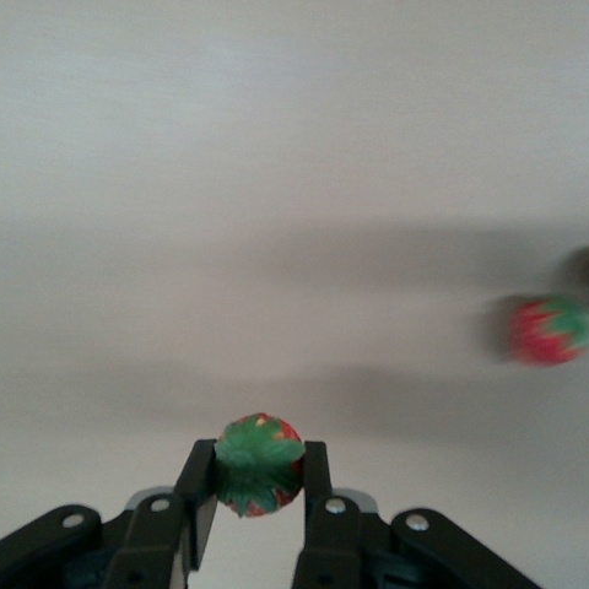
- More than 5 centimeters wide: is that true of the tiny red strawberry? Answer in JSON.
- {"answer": false}
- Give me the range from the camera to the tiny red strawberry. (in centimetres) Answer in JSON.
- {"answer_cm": 13.7}
